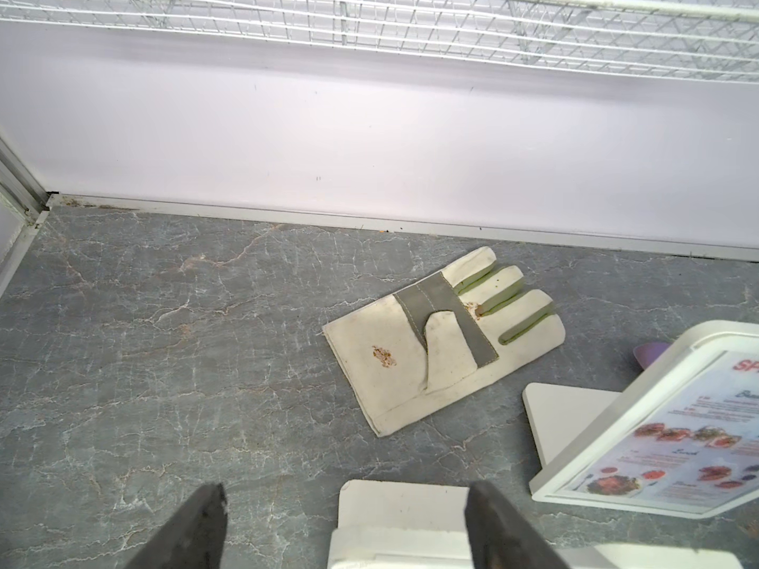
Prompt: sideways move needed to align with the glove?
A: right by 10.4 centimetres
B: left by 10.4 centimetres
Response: A

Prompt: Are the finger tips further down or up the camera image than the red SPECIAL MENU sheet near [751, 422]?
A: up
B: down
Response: B

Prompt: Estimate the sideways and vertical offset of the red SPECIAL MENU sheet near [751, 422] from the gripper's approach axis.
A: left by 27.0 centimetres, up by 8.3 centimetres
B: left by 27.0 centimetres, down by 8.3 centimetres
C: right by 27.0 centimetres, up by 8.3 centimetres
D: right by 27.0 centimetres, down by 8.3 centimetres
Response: D

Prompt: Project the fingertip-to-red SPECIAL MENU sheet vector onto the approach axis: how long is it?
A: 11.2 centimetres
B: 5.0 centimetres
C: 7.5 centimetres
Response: A

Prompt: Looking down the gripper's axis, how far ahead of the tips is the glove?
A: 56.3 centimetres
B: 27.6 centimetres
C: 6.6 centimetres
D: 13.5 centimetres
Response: B

